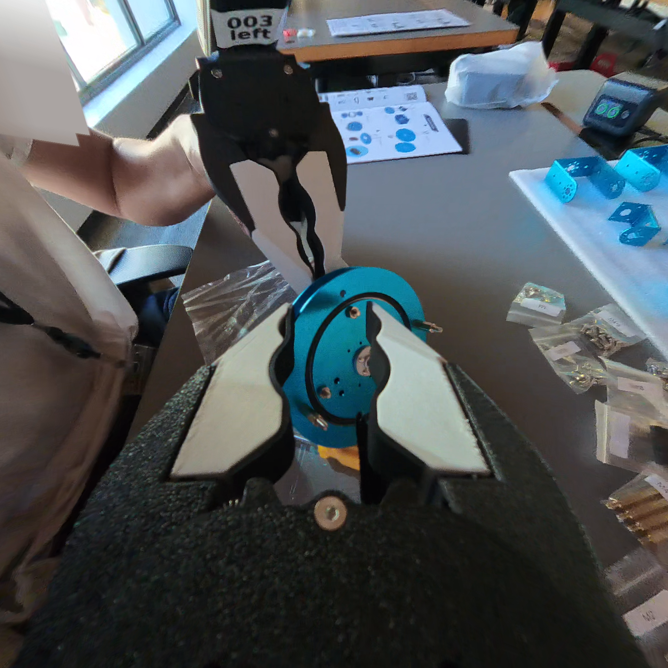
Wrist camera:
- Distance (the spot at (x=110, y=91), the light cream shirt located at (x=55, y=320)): 2960 millimetres
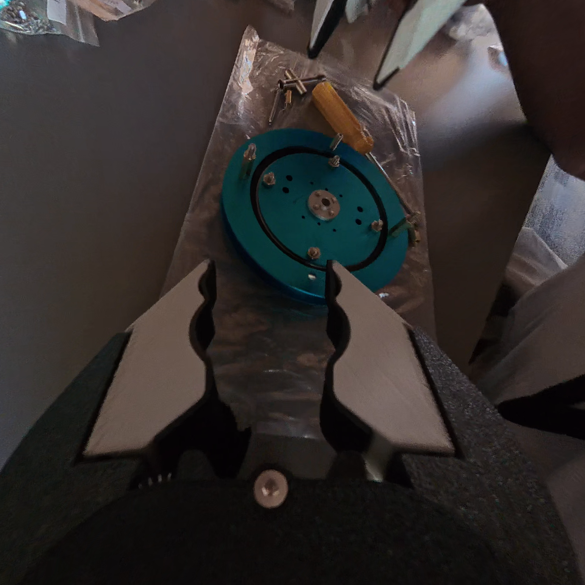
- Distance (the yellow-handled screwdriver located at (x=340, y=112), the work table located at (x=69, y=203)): 204 millimetres
